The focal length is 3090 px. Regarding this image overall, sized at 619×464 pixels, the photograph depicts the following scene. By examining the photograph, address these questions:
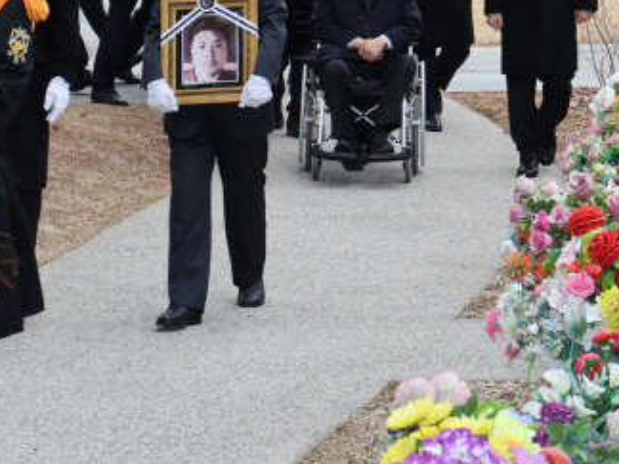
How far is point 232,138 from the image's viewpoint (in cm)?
1271

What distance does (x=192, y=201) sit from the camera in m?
12.6

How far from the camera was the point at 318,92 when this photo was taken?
18106 millimetres

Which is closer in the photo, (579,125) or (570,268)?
(570,268)

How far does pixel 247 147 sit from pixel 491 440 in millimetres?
7696

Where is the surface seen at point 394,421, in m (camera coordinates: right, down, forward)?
(0.14, 0.32, 5.23)

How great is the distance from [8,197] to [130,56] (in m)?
14.7

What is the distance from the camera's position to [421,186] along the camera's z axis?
17.8m

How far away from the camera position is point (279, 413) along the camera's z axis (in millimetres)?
10600

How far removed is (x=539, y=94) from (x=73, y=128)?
524 centimetres

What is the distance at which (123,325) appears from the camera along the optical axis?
502 inches

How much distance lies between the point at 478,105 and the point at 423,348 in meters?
10.8

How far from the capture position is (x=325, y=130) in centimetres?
1841

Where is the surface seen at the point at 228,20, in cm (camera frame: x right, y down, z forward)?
(-33, -87, 1262)

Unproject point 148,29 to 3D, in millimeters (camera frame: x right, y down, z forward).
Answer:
(-681, -855, 13044)

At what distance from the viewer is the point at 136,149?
63.8ft

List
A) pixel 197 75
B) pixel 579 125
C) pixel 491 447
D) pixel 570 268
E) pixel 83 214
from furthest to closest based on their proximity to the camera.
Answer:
1. pixel 579 125
2. pixel 83 214
3. pixel 197 75
4. pixel 570 268
5. pixel 491 447

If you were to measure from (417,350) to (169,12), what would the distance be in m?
1.84

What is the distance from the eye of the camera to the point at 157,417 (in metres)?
10.5

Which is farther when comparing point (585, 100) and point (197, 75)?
point (585, 100)

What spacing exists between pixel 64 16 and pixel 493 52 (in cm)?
1711

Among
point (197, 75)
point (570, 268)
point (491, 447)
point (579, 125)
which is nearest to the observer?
point (491, 447)

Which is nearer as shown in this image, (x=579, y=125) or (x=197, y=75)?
(x=197, y=75)
